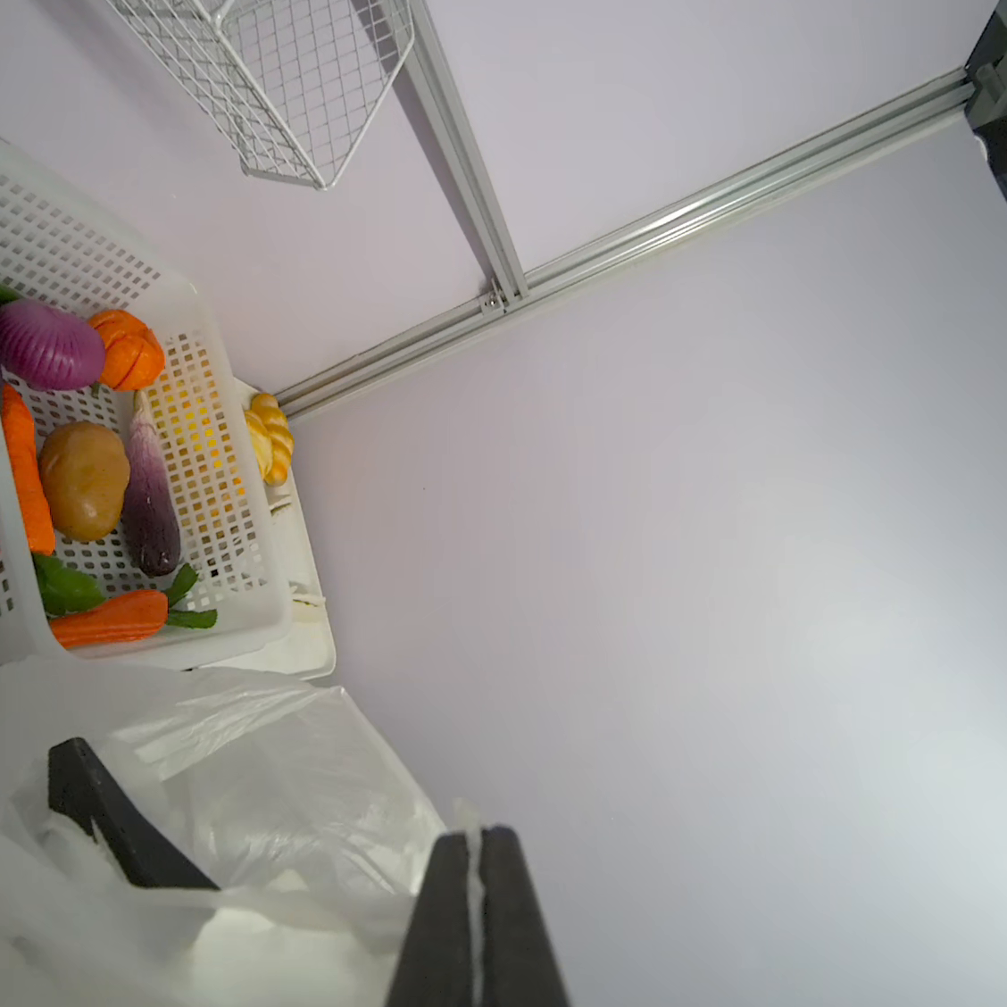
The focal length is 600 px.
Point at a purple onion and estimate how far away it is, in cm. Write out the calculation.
Pixel: (50, 345)
Edges: (31, 386), (61, 310)
Apparent size = sqrt((61 - 31)**2 + (386 - 310)**2) = 82 px
Actual size ~ 5.8 cm
Distance = focal length * actual size / apparent size = 600 * 5.8 / 82 = 42.4 cm
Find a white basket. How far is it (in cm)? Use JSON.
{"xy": [44, 240], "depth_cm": 47.3}
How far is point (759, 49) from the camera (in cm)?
59.2
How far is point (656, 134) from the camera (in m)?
0.65
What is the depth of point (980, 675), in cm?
63.0
